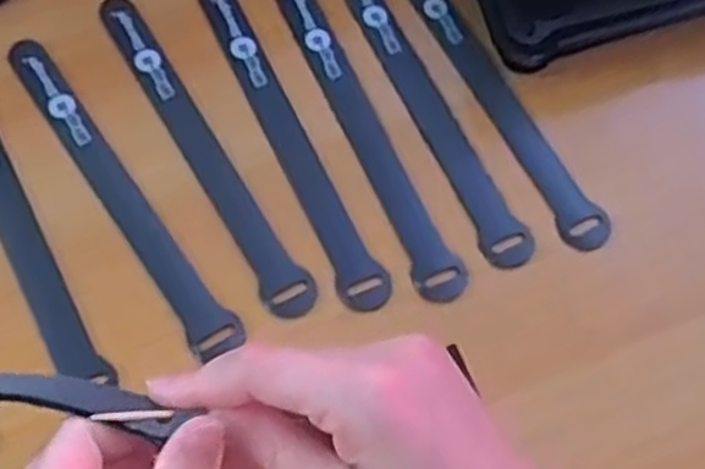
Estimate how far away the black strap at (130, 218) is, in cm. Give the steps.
Endpoints: (27, 41), (225, 351)
Actual size ≈ 18.0 cm
Size in pixels = √((225 − 27)² + (351 − 41)²) = 368 px
Focal length ≈ 880 px
Distance = focal length × actual size / size in pixels = 880 × 18.0 / 368 = 43.0 cm
